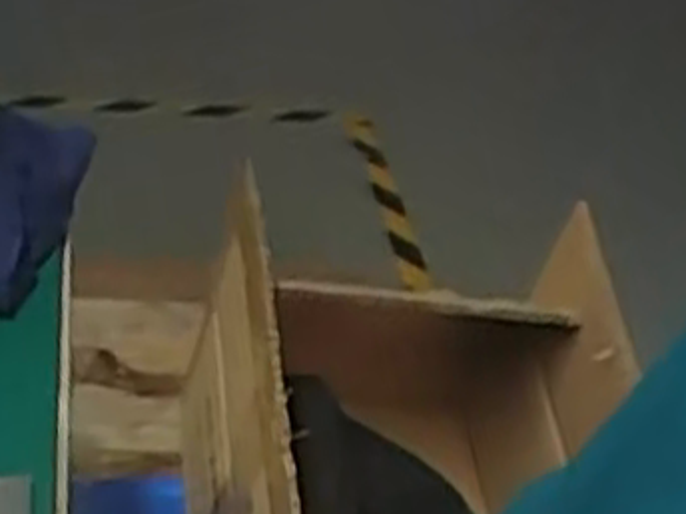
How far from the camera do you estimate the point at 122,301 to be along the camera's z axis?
178.0 centimetres

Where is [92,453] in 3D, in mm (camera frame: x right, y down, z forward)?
(-263, 206, 1488)

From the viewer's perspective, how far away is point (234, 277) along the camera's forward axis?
0.747m

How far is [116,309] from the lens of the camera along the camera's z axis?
69.88 inches

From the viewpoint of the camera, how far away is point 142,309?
1801 millimetres

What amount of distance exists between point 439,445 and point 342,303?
141mm

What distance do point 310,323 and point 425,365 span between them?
0.096 meters

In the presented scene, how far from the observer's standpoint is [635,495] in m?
0.278

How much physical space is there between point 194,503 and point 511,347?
0.643ft

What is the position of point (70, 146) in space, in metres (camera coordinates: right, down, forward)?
(-0.141, -0.057, 0.743)

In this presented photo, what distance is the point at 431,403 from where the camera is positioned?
0.829 meters

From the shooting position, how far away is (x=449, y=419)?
0.833m

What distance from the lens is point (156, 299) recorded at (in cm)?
183.6

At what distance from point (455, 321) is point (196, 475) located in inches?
6.53

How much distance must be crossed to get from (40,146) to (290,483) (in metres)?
0.215

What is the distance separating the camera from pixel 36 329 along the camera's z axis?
2.061ft

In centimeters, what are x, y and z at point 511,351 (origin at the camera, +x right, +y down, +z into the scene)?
(9.4, 5.3, 81.0)
